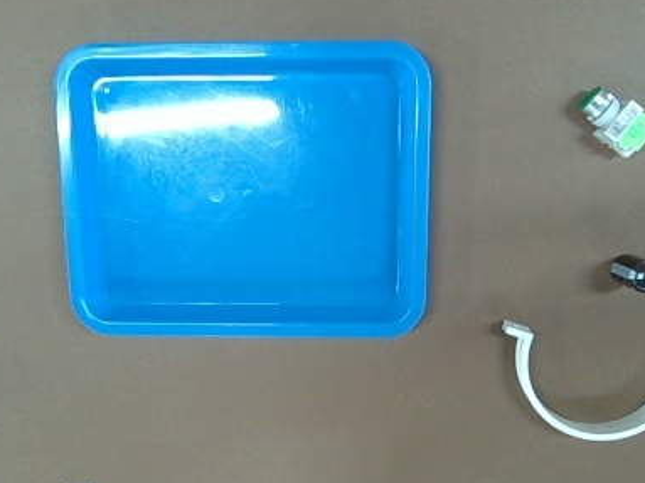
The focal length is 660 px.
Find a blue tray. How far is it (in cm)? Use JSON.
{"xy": [246, 179], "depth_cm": 61.1}
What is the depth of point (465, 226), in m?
0.616
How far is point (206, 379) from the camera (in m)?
0.651
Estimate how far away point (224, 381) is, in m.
0.650
